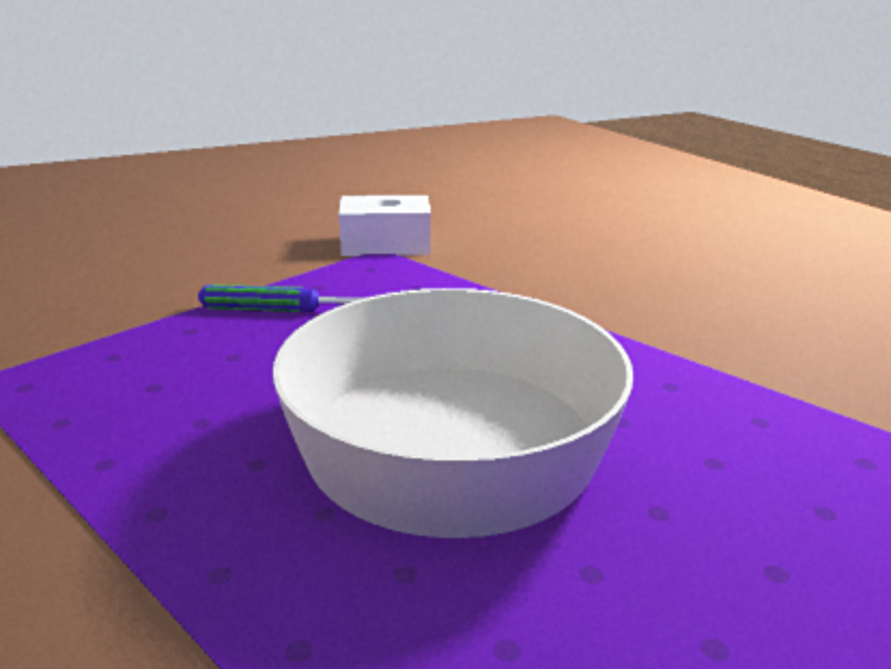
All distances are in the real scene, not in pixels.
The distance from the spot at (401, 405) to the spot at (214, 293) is 15.4 centimeters.
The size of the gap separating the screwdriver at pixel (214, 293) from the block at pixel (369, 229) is 8.8 centimeters.
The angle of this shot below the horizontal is 26°.
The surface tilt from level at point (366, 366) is 74°.
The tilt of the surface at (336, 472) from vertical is 14°.
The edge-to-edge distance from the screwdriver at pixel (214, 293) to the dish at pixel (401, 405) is 5.8 centimeters.
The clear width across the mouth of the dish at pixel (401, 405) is 13.6 centimeters.
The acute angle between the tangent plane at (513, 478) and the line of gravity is 11°.
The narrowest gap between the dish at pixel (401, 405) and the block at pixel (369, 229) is 16.1 centimeters.
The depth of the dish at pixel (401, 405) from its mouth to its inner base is 3.8 centimeters.
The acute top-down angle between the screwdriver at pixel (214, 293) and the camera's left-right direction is 4°.
